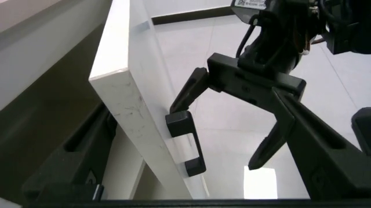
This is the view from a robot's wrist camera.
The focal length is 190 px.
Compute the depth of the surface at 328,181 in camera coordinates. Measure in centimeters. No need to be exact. About 8 cm.
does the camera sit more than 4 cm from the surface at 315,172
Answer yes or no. yes
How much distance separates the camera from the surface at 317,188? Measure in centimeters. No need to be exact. Approximately 9 cm.
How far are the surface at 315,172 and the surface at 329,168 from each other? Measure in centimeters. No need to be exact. I'd say 1 cm.
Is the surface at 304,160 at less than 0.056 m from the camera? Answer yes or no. no
